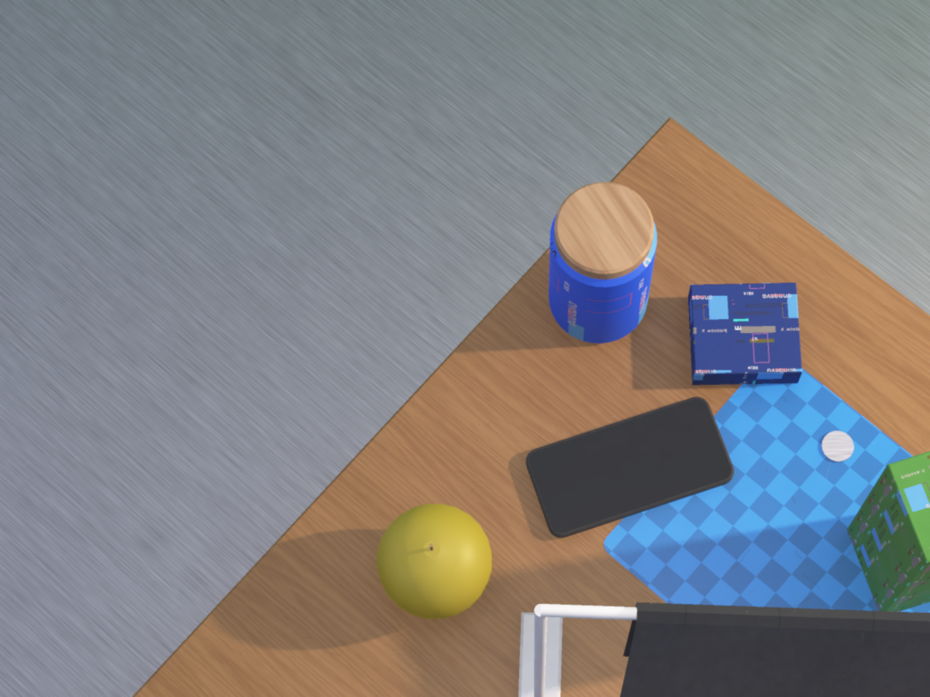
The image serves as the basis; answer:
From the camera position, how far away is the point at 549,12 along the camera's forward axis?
2.62 m

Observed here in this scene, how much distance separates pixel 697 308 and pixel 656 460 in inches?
4.69

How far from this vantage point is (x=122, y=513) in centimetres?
241.8

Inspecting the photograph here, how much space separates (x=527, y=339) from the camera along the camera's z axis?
1.53 meters

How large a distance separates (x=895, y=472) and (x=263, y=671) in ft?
1.57

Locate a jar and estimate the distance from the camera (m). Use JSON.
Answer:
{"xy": [601, 262], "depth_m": 1.394}

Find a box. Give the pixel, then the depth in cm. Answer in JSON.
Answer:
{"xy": [744, 334], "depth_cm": 150.0}

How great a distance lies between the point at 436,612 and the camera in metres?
1.42

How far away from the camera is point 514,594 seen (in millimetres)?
1470

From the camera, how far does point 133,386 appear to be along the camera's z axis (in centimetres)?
247.0

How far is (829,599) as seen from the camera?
146.1 cm

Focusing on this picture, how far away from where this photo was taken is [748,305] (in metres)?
1.51

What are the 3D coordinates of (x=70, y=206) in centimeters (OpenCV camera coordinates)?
(-50.2, -18.1, 255.1)

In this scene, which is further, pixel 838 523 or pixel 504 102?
pixel 504 102

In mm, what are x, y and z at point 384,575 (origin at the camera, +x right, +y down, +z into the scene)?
(-57, 161, 1421)

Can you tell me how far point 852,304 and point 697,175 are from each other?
0.16 metres

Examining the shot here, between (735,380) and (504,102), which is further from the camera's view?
(504,102)

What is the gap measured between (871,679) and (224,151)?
1.58m

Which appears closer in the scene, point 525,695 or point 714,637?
point 714,637
